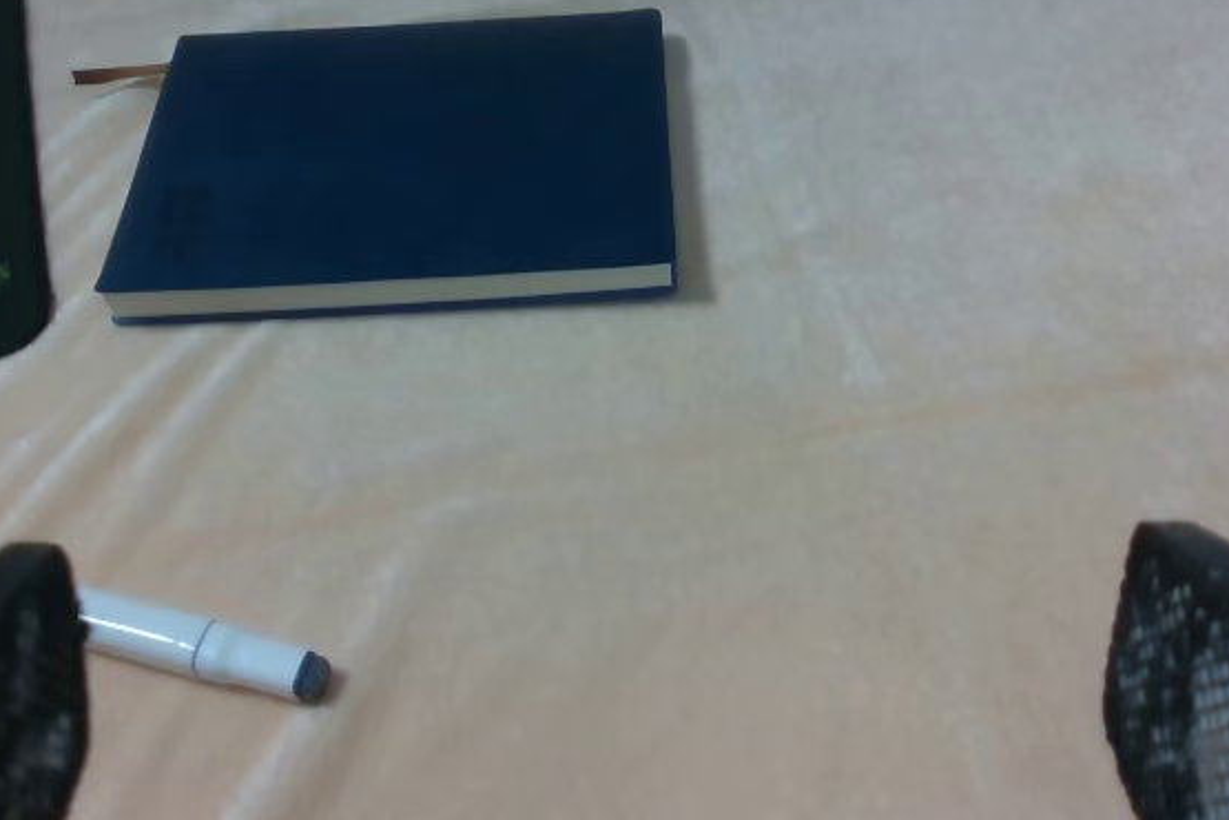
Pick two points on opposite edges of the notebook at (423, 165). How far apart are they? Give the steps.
Real span ≈ 20.8 cm
Edge pixels: (134, 182), (667, 152)
Apparent span = √((667 − 134)² + (182 − 152)²) = 534 px
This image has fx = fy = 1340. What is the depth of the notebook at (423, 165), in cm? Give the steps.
Distance = focal length × real span / apparent span = 1340 × 20.8 / 534 = 52.2 cm
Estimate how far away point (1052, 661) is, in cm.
37.8
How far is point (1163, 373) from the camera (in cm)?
44.4
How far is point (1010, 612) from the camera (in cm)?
39.0
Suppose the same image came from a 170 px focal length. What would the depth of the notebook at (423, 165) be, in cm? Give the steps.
Distance = focal length × real span / apparent span = 170 × 20.8 / 534 = 6.6 cm
